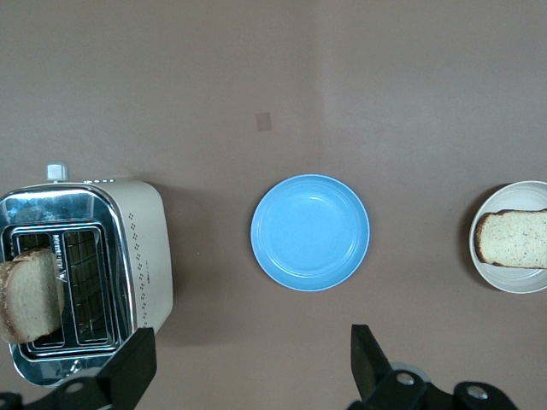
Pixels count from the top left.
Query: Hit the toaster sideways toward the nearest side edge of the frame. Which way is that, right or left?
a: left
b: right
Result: a: left
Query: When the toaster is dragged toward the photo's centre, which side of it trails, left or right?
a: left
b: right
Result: a: left
